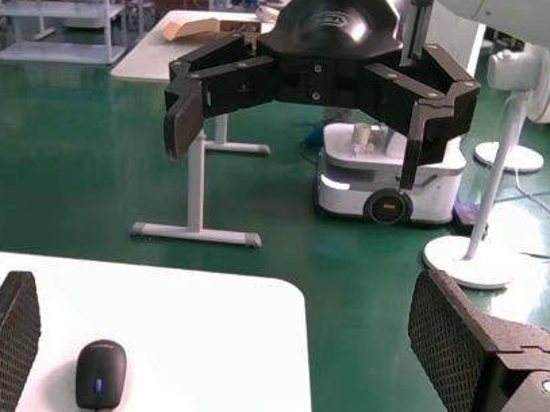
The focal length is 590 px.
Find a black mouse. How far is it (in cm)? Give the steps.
Location: (99, 373)
Opposite edges: (101, 341), (101, 409)
Span in the image = 409 - 341 = 68 px
True span: about 8.4 cm
Depth = focal length * true span / span in the image = 590 * 8.4 / 68 = 72.9 cm
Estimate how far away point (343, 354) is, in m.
2.104
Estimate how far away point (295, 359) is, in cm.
79.9
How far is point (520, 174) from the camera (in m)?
3.173
